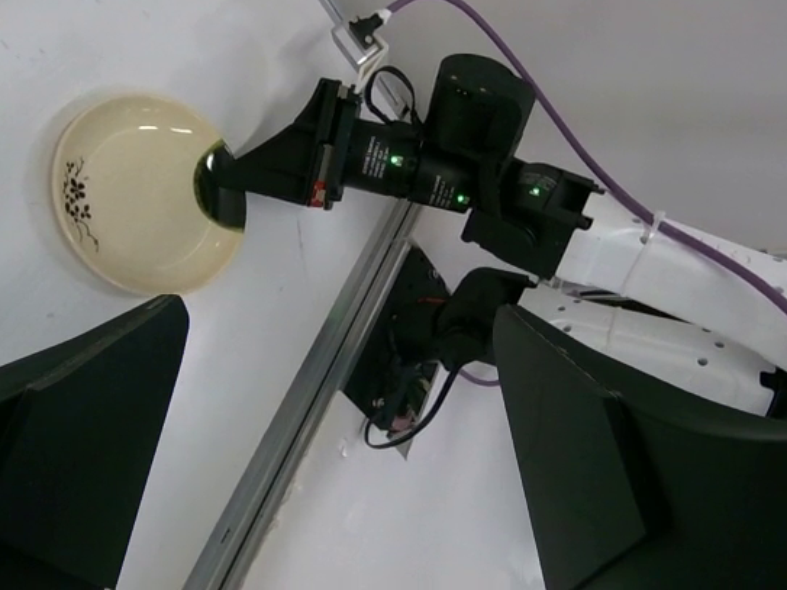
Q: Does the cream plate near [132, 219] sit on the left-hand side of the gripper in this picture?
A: Yes
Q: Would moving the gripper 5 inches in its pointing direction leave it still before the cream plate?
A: Yes
